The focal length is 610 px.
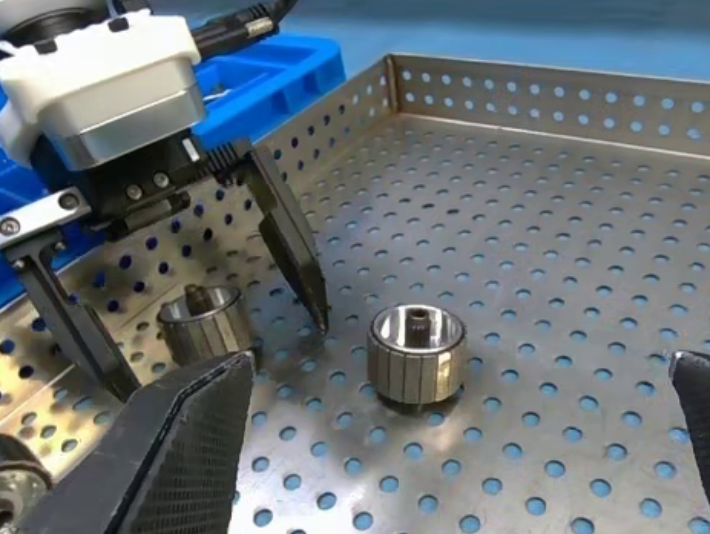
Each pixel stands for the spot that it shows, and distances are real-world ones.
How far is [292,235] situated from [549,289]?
11.0 cm

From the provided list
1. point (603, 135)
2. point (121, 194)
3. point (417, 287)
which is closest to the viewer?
point (121, 194)

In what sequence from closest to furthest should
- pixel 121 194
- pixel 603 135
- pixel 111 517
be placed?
1. pixel 111 517
2. pixel 121 194
3. pixel 603 135

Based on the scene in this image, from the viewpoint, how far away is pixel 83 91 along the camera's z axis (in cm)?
15.7

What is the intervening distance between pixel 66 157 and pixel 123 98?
0.02 meters

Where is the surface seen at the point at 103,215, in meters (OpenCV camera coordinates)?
(-0.088, -0.018, 0.216)

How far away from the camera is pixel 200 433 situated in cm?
7.6

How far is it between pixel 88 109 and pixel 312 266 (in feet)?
0.35

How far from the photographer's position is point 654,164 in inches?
12.38

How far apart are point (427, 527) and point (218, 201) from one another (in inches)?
7.76

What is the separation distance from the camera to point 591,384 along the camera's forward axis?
0.21 m

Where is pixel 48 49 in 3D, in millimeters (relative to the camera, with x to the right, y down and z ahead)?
(-79, -56, 162)

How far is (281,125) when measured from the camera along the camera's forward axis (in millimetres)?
338

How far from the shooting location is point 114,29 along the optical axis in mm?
166

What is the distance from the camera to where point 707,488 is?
0.285 feet

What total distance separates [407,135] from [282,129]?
90mm

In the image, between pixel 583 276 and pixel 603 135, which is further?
pixel 603 135

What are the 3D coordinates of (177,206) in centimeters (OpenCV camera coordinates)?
(-6.9, -2.3, 24.0)

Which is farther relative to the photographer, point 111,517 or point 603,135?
point 603,135

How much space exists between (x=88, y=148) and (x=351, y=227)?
0.543ft

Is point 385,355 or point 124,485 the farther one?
point 385,355

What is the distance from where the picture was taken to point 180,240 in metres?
0.30

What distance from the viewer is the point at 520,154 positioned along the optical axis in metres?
0.35
